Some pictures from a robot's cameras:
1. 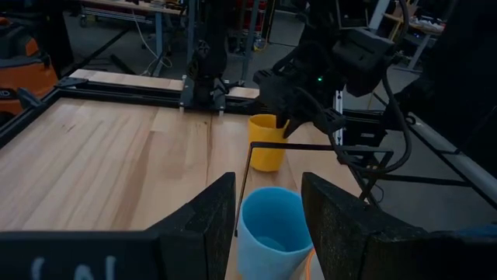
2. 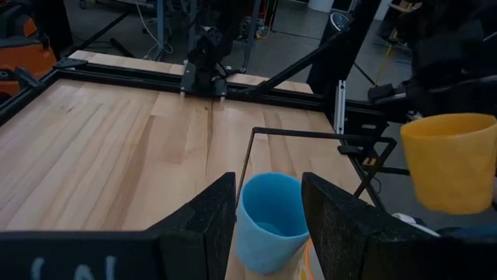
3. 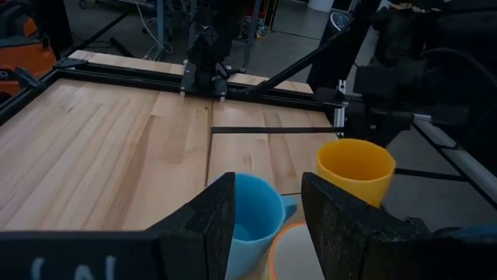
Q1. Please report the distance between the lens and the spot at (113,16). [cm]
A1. 374.2 centimetres

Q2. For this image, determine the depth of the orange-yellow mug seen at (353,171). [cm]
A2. 34.3 centimetres

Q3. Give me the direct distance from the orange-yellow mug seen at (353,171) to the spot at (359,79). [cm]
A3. 12.3 centimetres

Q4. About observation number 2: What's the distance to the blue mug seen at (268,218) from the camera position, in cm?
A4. 35.3 centimetres

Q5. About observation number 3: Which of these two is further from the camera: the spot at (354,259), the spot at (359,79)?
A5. The spot at (359,79)

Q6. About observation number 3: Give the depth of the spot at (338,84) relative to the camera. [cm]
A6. 71.9 centimetres

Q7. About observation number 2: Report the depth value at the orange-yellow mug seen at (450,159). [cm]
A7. 20.5 centimetres

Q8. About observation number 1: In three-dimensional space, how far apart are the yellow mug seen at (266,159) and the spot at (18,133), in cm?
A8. 51.7 centimetres

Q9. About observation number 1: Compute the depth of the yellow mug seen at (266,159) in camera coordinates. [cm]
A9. 51.8 centimetres

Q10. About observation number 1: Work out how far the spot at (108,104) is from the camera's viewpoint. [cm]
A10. 65.9 centimetres

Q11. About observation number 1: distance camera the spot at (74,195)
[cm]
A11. 41.9 centimetres

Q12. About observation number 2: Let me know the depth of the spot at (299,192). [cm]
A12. 30.7 centimetres

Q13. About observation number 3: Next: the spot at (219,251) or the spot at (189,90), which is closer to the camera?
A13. The spot at (219,251)

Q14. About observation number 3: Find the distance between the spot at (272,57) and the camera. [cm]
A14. 344.4 centimetres

